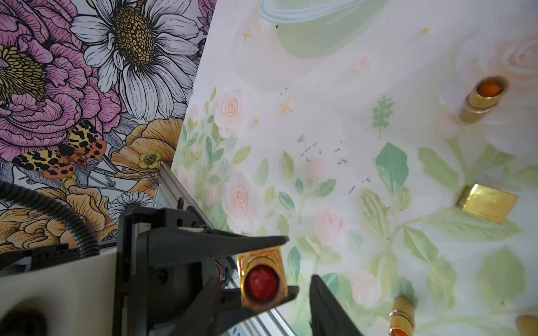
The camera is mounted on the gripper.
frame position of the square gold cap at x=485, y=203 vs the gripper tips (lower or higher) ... higher
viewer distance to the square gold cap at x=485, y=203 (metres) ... 0.171
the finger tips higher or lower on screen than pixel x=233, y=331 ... higher
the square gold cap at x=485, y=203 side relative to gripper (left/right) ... right
